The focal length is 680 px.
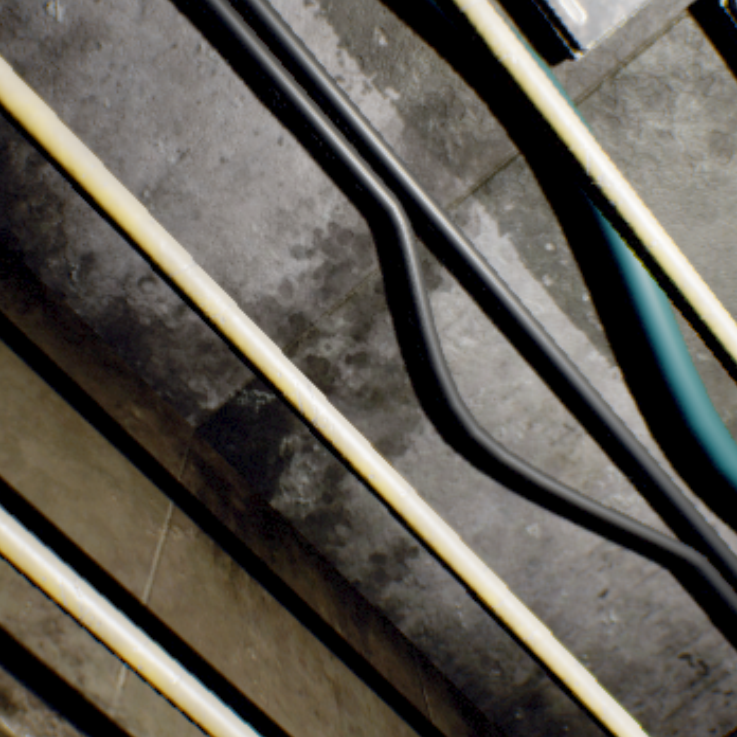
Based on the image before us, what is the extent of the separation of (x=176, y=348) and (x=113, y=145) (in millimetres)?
727

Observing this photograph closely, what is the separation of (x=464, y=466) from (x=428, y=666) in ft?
2.74

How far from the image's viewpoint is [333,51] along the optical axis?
81.1 inches

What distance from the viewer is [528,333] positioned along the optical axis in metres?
2.39

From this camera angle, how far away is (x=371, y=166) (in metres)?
2.21

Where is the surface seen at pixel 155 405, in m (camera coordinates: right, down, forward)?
(-0.74, 0.12, 2.32)

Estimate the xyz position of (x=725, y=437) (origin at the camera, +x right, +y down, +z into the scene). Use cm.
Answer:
(123, 22, 254)

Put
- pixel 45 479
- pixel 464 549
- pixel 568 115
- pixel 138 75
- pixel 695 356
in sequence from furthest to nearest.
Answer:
pixel 695 356, pixel 138 75, pixel 45 479, pixel 464 549, pixel 568 115

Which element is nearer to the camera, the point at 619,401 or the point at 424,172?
the point at 424,172

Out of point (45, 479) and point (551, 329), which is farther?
point (551, 329)

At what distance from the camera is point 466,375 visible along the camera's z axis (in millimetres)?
2520

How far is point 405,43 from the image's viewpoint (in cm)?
207

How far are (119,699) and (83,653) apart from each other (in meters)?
0.11

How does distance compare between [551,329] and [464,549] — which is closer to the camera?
[464,549]

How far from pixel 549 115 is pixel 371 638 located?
215 cm

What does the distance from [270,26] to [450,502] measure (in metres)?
1.81

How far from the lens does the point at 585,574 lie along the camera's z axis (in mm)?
2876

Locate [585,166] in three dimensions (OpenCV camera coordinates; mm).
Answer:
(281, -269, 889)

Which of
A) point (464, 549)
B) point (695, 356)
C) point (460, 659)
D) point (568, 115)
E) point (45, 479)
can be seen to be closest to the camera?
point (568, 115)

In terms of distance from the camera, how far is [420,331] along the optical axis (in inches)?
92.0

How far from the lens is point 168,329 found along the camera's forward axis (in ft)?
7.62

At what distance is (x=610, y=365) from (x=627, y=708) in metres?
1.52

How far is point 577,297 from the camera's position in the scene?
8.05 feet
